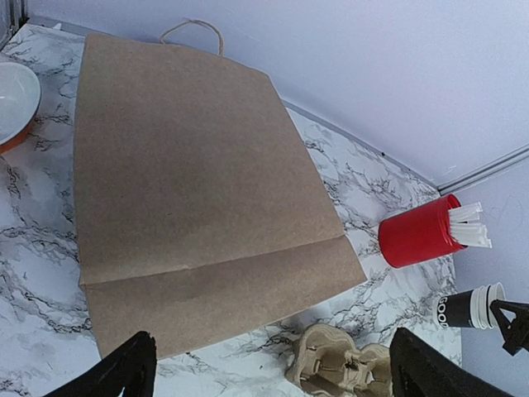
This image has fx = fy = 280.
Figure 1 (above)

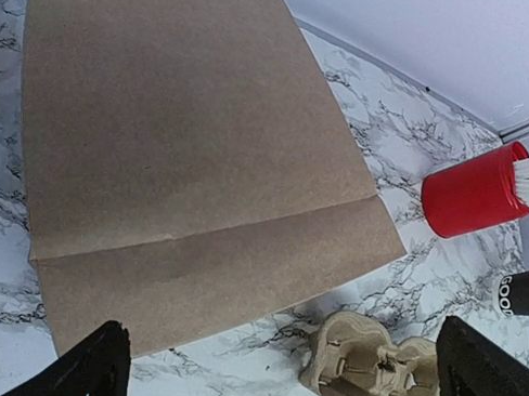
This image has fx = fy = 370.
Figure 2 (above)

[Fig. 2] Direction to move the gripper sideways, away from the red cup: left.
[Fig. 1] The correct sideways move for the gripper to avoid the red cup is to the left.
